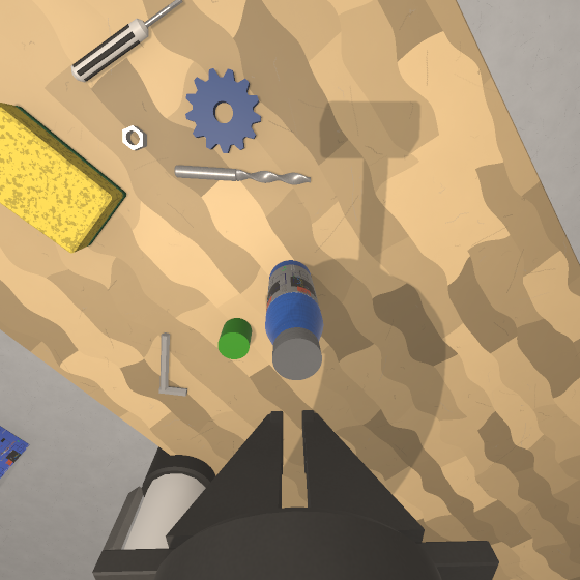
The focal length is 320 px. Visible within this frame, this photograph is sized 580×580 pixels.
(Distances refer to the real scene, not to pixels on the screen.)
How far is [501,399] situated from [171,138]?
1.488ft

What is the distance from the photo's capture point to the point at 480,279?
0.322 m

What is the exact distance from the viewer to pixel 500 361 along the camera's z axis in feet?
1.187

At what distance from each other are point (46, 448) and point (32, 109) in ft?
4.662

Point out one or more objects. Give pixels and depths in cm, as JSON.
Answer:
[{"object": "screwdriver", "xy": [116, 46], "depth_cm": 23.1}, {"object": "cap", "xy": [235, 339], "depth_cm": 30.5}, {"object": "hex key", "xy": [165, 369], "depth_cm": 34.3}, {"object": "sponge", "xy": [52, 182], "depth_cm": 24.8}, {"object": "nut", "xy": [127, 138], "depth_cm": 26.0}, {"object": "gear", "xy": [209, 103], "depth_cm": 24.9}]

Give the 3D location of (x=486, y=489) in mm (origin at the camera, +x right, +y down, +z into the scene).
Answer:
(274, 278, 443)

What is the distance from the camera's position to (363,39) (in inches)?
9.60

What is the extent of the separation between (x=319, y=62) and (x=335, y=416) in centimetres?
36.0

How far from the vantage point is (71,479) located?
1281mm

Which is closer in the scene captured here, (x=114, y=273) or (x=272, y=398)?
(x=114, y=273)

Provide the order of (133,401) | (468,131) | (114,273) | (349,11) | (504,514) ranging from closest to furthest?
(349,11)
(468,131)
(114,273)
(133,401)
(504,514)

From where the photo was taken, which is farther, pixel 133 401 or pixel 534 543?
pixel 534 543

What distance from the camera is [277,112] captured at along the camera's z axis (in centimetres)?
26.1

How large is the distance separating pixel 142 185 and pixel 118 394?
0.236 metres

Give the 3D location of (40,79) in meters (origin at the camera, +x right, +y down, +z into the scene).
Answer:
(-0.194, -0.164, 0.247)

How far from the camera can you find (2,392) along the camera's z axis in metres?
1.111

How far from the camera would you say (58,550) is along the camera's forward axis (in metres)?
1.450

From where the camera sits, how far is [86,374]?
1.154ft
